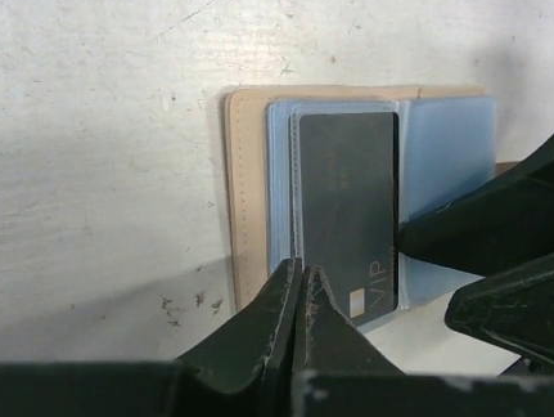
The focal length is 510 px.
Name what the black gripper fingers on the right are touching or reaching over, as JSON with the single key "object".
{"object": "open card holder"}
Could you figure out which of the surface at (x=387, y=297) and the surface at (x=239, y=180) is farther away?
The surface at (x=387, y=297).
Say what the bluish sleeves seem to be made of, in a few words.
Translucent plastic
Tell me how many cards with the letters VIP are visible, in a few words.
Just one
